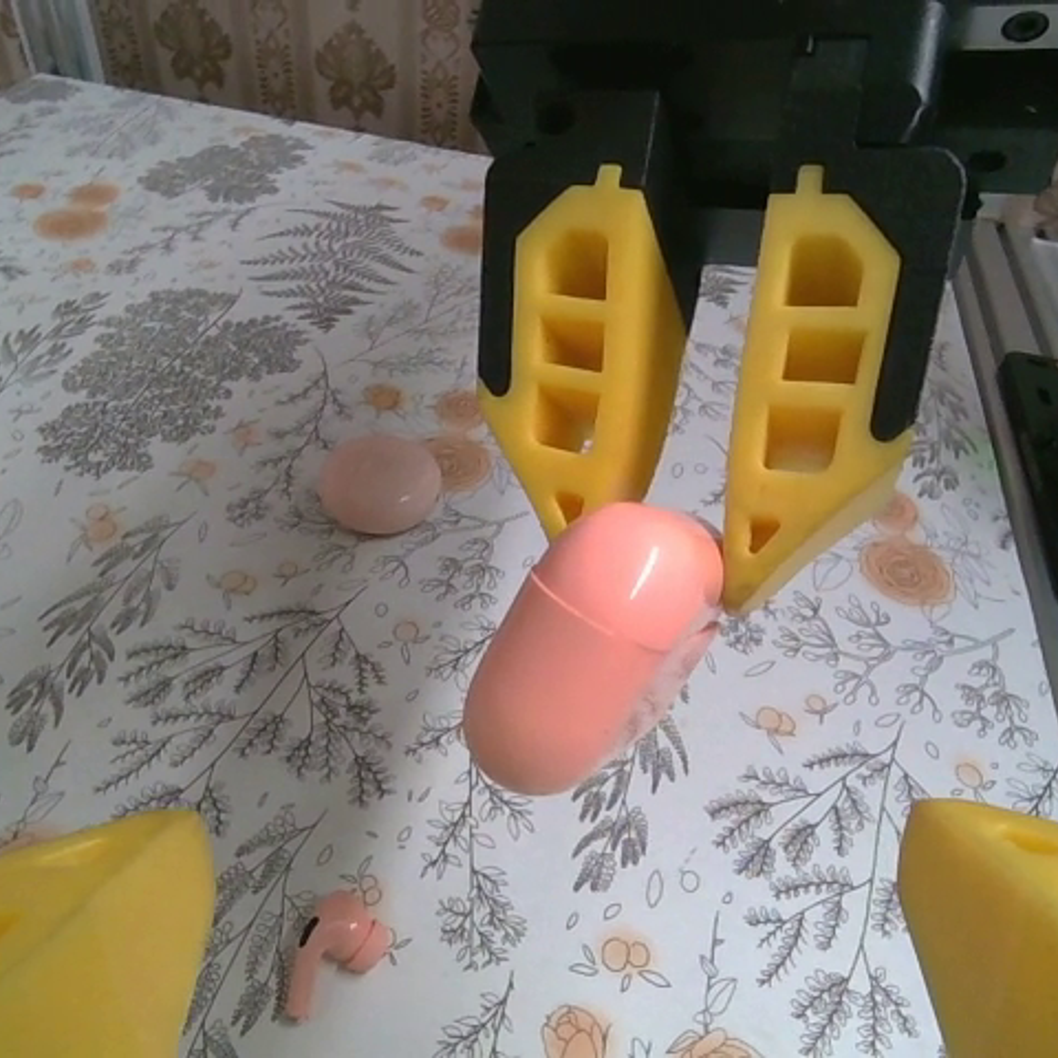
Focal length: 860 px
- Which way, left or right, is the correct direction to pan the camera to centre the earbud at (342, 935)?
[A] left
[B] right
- [A]
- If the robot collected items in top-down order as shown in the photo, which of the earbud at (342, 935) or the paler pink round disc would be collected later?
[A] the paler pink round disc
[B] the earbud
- [B]
